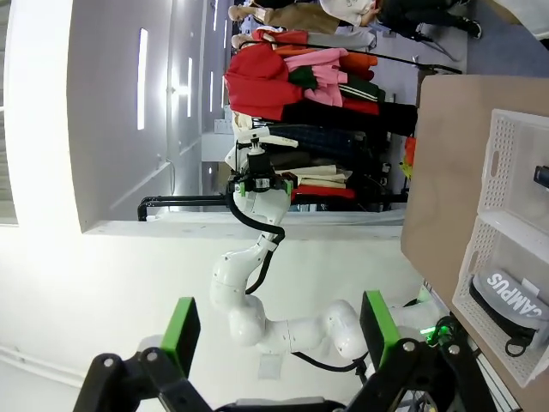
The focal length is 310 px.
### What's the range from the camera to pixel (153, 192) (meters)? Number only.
3.254

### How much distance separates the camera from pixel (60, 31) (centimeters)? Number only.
136.1

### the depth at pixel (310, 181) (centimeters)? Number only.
195.9

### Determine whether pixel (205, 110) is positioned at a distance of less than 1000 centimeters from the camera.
Yes

